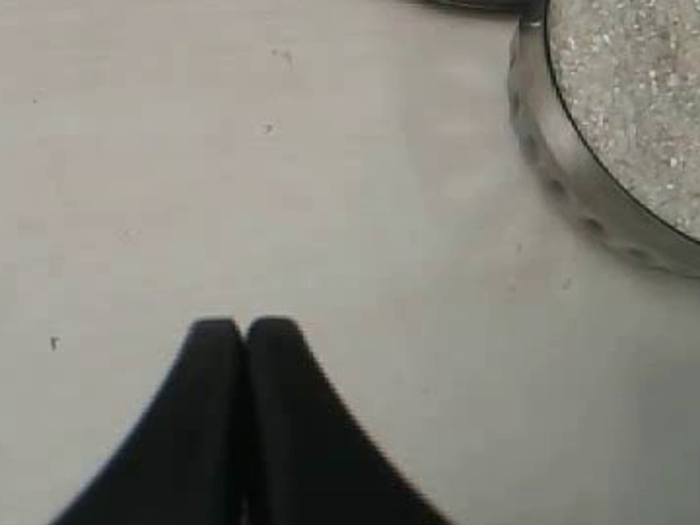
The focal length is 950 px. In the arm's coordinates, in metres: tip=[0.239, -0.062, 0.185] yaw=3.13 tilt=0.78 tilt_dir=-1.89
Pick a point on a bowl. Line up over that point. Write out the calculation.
Bowl: at (588, 191)
Spot straight below the gripper: (55, 464)
Error right in the image ≈ 0.164 m
Error up in the image ≈ 0.087 m
Image right, in the arm's axes = (cos(yaw), sin(yaw)) = (cos(3.13), sin(3.13)) = (-1.000, 0.012)
Image up, in the arm's axes = (-sin(yaw), cos(yaw)) = (-0.012, -1.000)
Move = error right × image right + error up × image up = 0.164 × (-1.000, 0.012) + 0.087 × (-0.012, -1.000) = (-0.165, -0.085) m
Target = tip + move = (0.239, -0.062) + (-0.165, -0.085) = (0.074, -0.147) m
Length of the move = √((-0.165)² + (-0.085)²) = 0.186 m
Lined up already (within 0.02 m)? 0.186 ≥ 0.02, so no
